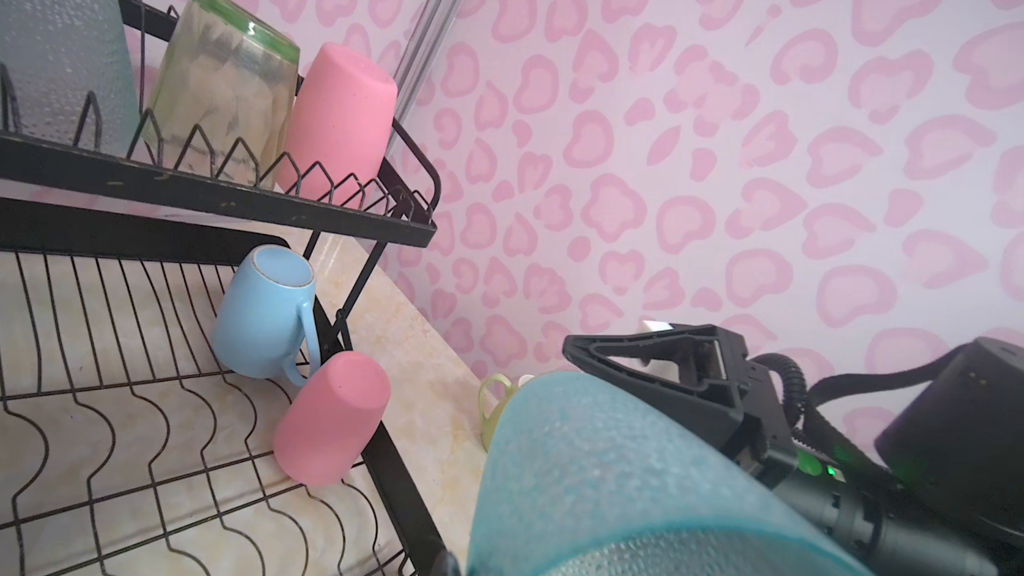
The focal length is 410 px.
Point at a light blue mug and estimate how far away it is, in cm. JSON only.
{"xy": [266, 323], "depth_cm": 37.4}
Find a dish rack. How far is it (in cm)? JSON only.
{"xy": [131, 570], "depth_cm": 27.3}
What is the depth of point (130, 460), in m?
0.31
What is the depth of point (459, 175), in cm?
68.8
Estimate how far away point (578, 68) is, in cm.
56.3
